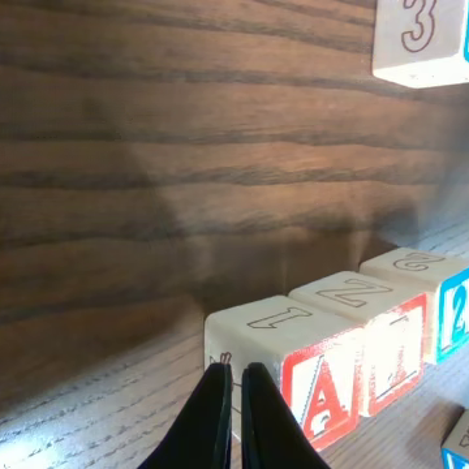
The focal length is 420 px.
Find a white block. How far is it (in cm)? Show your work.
Position in the image: (382, 305)
Edge pixels: (343, 272), (413, 386)
Span in pixels = √((413 − 343)² + (386 − 272)²) = 134 px
True span ≈ 4.1 cm
Depth = focal length × true span / span in pixels = 420 × 4.1 / 134 = 12.9 cm
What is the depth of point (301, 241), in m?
0.134
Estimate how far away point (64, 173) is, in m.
0.087
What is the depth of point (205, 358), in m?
0.117
